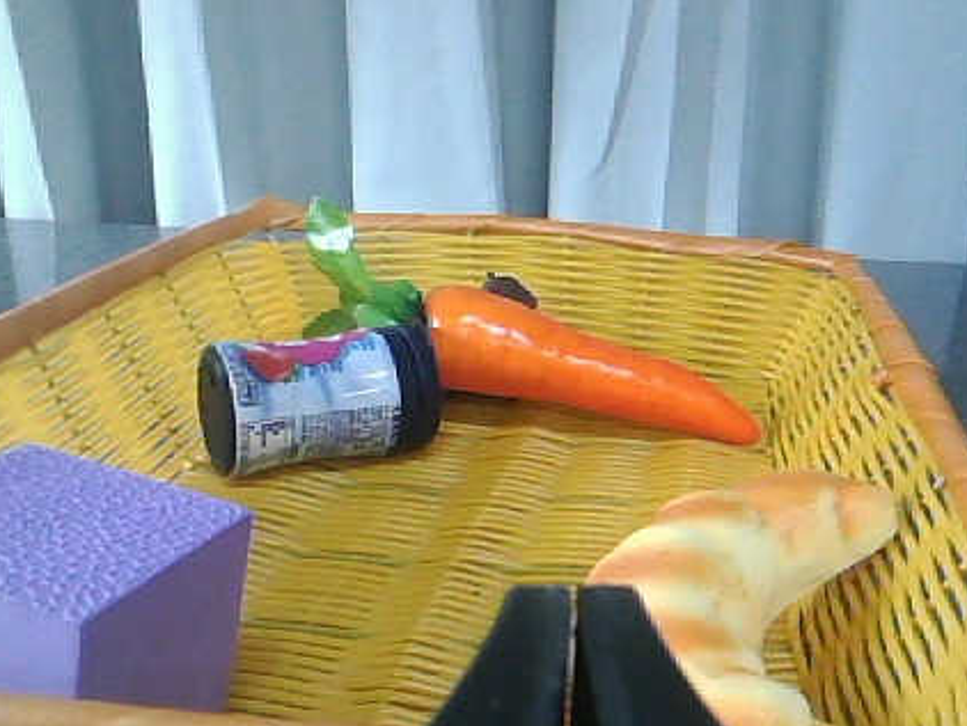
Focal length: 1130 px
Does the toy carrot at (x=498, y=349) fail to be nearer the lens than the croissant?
yes

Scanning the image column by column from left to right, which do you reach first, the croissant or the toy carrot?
the toy carrot

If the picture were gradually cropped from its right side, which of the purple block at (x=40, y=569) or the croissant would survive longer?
the purple block

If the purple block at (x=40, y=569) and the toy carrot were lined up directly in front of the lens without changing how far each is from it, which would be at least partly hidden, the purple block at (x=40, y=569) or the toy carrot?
the toy carrot

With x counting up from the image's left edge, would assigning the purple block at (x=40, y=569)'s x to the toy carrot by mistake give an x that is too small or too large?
too small

